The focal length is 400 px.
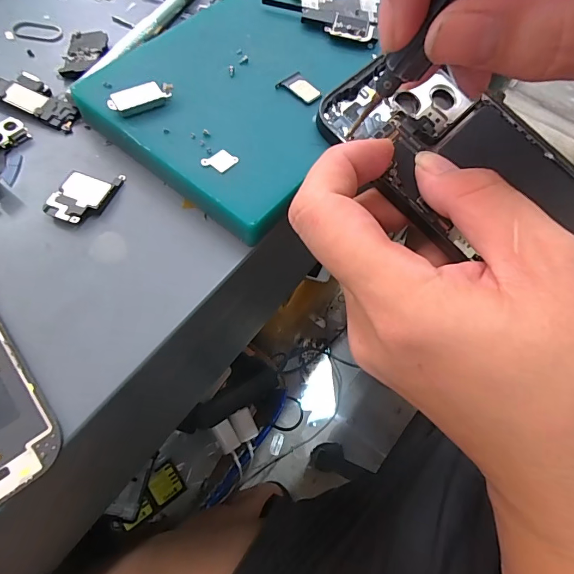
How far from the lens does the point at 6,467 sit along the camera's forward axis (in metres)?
0.121

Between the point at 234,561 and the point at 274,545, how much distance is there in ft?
0.109

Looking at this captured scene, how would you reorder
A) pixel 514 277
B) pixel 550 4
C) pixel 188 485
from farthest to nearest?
pixel 188 485, pixel 514 277, pixel 550 4

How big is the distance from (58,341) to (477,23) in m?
0.163

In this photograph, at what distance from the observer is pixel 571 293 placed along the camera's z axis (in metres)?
0.117

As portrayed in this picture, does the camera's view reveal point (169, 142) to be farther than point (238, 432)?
No

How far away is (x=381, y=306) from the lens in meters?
0.123

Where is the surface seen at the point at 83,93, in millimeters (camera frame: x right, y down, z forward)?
(-88, -84, 172)

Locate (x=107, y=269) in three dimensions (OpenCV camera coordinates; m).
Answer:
(-0.070, -0.007, 0.154)

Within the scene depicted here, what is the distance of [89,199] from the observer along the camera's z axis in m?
0.164

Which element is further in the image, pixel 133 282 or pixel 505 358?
pixel 133 282

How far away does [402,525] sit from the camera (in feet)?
1.091

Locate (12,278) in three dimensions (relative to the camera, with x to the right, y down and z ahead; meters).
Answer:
(-0.102, -0.003, 0.148)

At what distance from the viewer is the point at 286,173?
16.3 cm

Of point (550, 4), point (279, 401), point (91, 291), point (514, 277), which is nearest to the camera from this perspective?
point (550, 4)

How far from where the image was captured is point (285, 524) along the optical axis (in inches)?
13.04

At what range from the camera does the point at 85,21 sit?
21.7 centimetres

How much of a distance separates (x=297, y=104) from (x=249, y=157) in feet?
0.127

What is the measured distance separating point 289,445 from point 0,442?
0.744 metres

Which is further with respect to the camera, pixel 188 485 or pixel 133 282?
pixel 188 485

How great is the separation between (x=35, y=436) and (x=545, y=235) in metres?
0.173

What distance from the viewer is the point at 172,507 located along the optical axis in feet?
1.781

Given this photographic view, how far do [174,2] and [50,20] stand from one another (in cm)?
6.7
